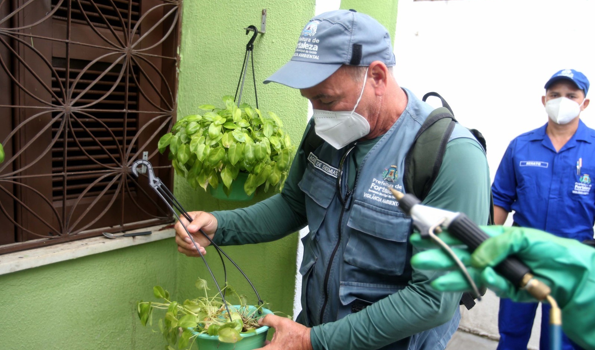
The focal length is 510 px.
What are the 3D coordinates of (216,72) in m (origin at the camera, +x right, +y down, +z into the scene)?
(-0.41, -0.52, 2.59)

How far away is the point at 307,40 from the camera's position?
163 cm

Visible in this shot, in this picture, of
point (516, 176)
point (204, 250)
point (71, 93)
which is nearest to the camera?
point (204, 250)

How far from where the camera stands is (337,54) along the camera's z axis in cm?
157

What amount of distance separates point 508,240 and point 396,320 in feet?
1.94

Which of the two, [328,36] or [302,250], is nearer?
[328,36]

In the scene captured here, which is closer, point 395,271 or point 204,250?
point 395,271

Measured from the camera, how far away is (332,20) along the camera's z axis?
5.22 ft

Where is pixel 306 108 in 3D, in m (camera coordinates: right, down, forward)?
(0.04, -0.31, 2.39)

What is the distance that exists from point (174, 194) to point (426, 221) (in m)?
1.96

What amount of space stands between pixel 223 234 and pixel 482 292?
110cm

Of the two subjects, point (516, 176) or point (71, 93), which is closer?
point (71, 93)

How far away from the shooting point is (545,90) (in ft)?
11.8

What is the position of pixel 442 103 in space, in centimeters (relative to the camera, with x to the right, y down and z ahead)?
(50, -25, 174)

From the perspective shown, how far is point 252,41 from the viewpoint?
244 centimetres

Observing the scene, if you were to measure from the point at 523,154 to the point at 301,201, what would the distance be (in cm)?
197

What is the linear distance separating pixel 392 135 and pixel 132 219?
1.49 m

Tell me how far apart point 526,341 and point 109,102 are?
292 cm

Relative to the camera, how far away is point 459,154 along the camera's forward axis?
4.73ft

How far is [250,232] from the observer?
198 centimetres

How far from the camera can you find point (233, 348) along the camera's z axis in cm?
162

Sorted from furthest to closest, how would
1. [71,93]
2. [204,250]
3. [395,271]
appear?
1. [71,93]
2. [204,250]
3. [395,271]

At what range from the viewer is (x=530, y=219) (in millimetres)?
3178
